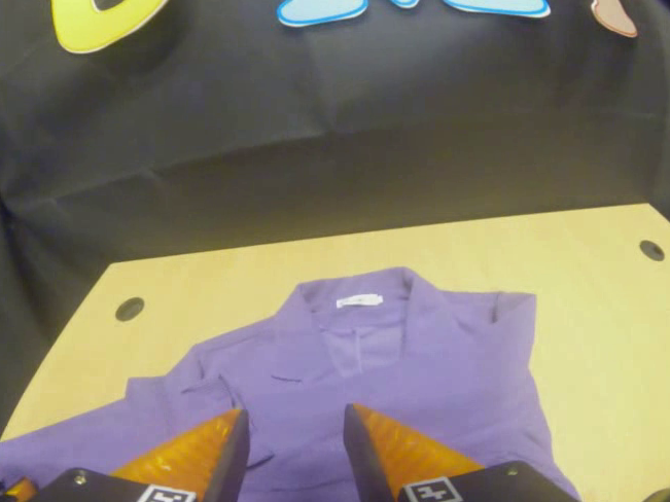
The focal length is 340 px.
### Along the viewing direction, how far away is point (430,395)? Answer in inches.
approximately 10.4 inches

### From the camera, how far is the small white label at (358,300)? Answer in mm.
approximately 396 millimetres

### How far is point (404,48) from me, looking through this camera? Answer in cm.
approximately 35.4 centimetres

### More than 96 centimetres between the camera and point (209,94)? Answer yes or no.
no

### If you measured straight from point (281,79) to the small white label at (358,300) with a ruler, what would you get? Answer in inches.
approximately 13.3 inches

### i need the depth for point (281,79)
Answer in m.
approximately 0.396 metres

